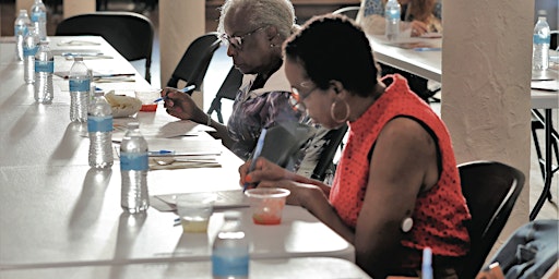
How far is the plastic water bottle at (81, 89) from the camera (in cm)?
409.0
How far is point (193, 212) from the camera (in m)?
2.514
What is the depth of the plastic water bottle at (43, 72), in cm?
460.9
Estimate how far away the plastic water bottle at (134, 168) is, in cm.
276.8
